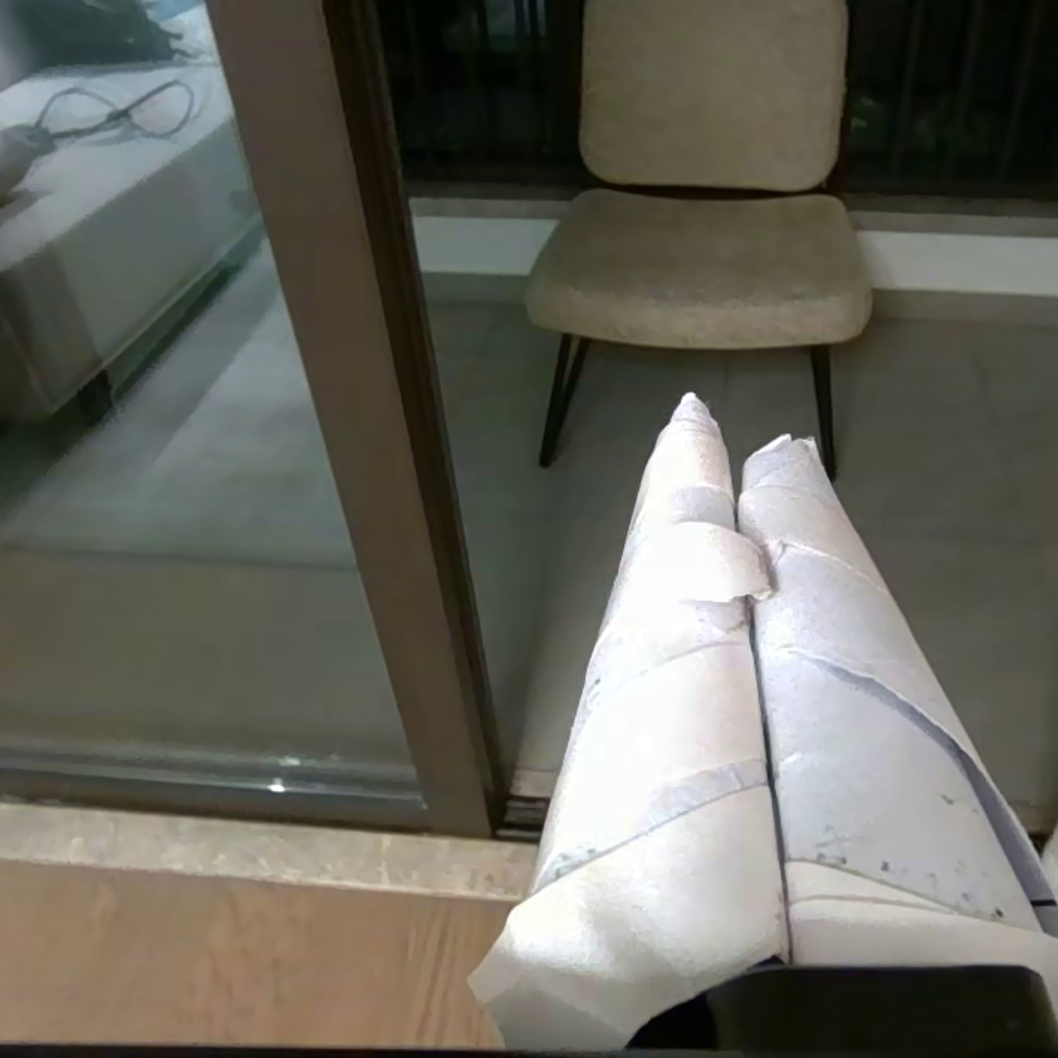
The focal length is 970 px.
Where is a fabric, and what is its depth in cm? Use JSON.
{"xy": [665, 273], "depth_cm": 180.2}
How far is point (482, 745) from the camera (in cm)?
123.9
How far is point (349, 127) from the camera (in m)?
0.694
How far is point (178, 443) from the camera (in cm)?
93.6
